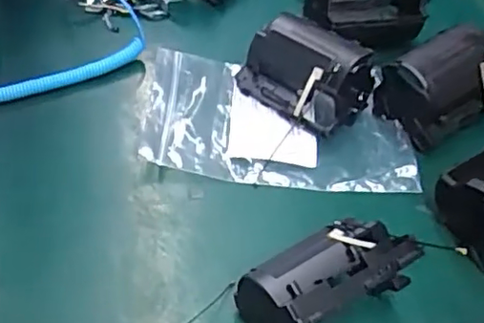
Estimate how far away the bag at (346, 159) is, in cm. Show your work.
Endpoints: (137, 100), (417, 166)
Real size ≈ 16.9 cm
Size in the image = √((417 − 137)² + (166 − 100)²) = 288 px
Focal length ≈ 580 px
Distance = focal length × real size ÷ size in the image = 580 × 16.9 ÷ 288 = 34.0 cm
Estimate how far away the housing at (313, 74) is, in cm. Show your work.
Endpoints: (248, 49), (367, 106)
Real size ≈ 7.8 cm
Size in the image = √((367 − 248)² + (106 − 49)²) = 132 px
Distance = focal length × real size ÷ size in the image = 580 × 7.8 ÷ 132 = 34.3 cm
